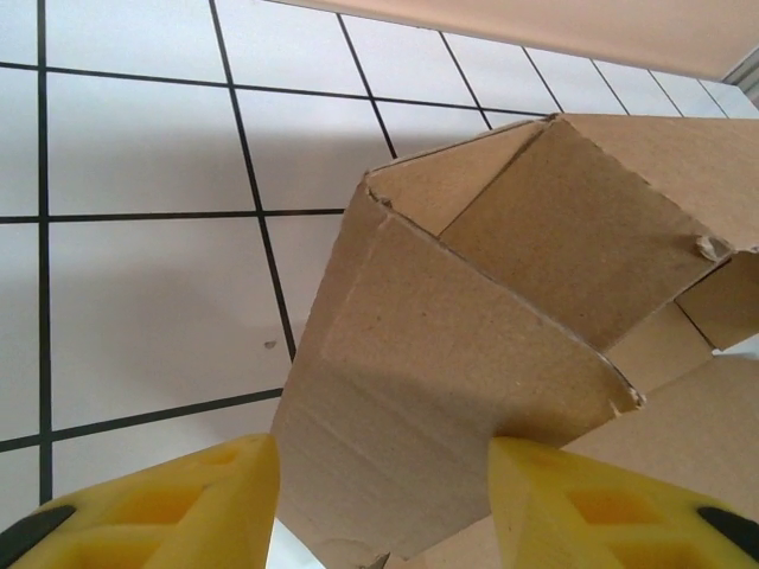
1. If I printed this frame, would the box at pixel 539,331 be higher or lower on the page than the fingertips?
Higher
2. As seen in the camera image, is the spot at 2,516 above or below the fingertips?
Below
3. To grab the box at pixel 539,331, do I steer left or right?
Right
